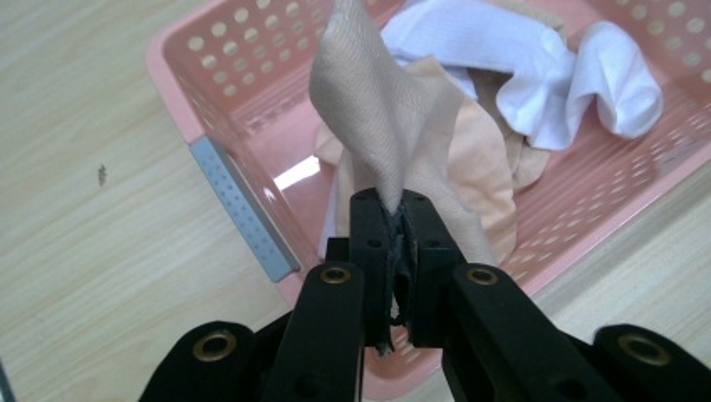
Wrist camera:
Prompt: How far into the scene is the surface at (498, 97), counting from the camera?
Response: That's 0.212 m.

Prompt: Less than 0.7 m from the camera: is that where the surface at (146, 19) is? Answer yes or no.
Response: Yes

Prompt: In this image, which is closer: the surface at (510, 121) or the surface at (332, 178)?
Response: It looks like the surface at (510, 121) is nearer.

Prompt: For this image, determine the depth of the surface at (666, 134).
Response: It's roughly 0.232 m from the lens.

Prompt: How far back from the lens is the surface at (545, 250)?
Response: Approximately 0.174 m.

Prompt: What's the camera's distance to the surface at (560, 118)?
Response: 0.235 m or so.

